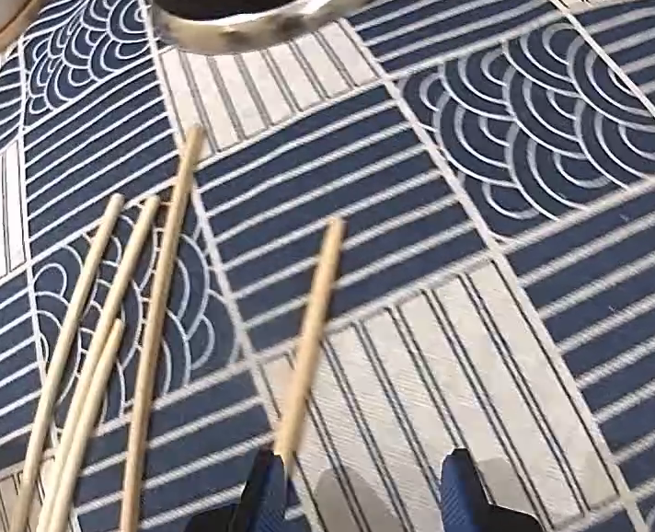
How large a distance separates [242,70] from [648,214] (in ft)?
0.497

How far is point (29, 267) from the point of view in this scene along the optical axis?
0.644 ft

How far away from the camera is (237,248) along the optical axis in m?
0.174

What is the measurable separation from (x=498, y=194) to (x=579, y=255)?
3.0 centimetres

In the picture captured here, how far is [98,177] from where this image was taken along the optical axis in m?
0.205

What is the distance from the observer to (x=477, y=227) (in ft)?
0.513

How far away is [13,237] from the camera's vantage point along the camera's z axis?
0.678 feet

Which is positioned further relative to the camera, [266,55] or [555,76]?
[266,55]

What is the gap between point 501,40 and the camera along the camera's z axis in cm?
18.4

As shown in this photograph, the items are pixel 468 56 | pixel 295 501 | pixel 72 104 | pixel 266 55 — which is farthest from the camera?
pixel 72 104

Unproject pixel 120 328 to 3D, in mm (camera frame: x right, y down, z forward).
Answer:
(-66, 19, 171)

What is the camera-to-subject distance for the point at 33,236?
203 millimetres

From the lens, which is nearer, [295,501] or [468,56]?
[295,501]

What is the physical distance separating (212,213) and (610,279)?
0.123m

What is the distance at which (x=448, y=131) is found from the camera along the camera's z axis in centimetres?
17.3

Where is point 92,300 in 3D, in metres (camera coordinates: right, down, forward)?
(-0.080, 0.010, 0.181)

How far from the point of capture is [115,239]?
7.46 inches

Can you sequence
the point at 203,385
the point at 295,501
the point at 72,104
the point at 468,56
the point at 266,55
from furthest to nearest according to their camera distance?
1. the point at 72,104
2. the point at 266,55
3. the point at 468,56
4. the point at 203,385
5. the point at 295,501

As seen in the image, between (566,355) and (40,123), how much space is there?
0.234 meters

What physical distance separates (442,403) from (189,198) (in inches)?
4.23

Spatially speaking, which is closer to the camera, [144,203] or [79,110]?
[144,203]

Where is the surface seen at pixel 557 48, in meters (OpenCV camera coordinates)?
(0.079, -0.078, 0.177)

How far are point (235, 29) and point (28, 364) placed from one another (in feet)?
0.497
